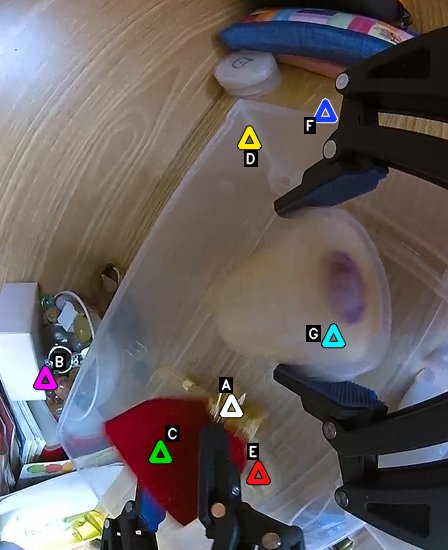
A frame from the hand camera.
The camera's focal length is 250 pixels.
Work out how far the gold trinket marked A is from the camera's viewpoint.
129 millimetres

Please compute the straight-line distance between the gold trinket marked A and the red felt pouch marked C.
47 millimetres

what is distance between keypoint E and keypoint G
131 millimetres

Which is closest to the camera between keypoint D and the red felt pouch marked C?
the red felt pouch marked C

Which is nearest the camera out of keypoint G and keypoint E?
keypoint G

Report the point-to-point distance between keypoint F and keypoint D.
107 millimetres

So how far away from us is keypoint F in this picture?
174 millimetres

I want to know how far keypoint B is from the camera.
153 millimetres

